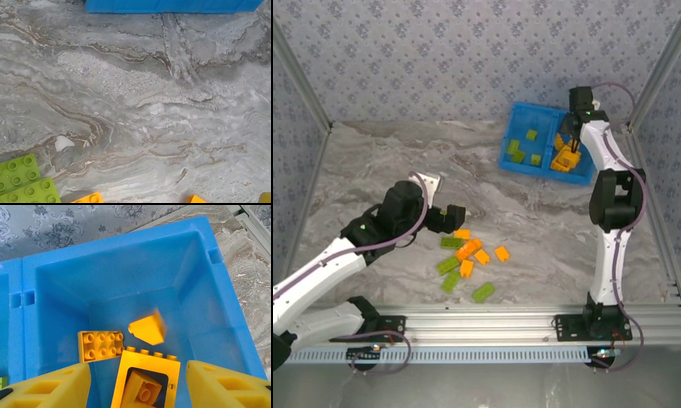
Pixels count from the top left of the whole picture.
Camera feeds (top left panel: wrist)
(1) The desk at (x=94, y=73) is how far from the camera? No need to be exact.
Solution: 38 cm
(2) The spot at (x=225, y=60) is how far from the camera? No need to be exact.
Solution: 47 cm
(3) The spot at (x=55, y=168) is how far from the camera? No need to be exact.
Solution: 30 cm
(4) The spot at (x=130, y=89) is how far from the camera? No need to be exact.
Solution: 38 cm
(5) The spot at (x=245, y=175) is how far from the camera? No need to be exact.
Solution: 38 cm
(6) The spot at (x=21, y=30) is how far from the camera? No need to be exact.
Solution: 38 cm
